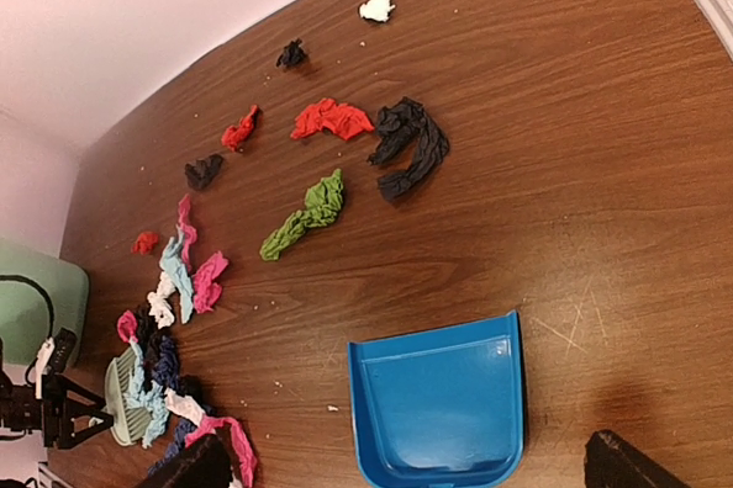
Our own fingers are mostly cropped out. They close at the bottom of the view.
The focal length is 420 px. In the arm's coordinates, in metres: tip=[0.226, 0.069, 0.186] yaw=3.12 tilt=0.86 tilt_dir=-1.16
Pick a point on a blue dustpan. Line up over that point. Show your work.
Blue dustpan: pixel (437, 397)
Spot straight below the gripper: (531, 410)
Error right in the picture ≈ -0.064 m
Error up in the picture ≈ 0.013 m
Picture right, in the arm's axes = (cos(yaw), sin(yaw)) = (cos(3.12), sin(3.12)) = (-1.000, 0.022)
Picture up, in the arm's axes = (-sin(yaw), cos(yaw)) = (-0.022, -1.000)
Move = error right * picture right + error up * picture up = -0.064 * (-1.000, 0.022) + 0.013 * (-0.022, -1.000) = (0.064, -0.014) m
Target = tip + move = (0.226, 0.069) + (0.064, -0.014) = (0.290, 0.055) m
Distance to move = sqrt(0.064^2 + (-0.014)^2) = 0.066 m
Lined up to begin with (within 0.02 m)? 0.066 >= 0.02, so no
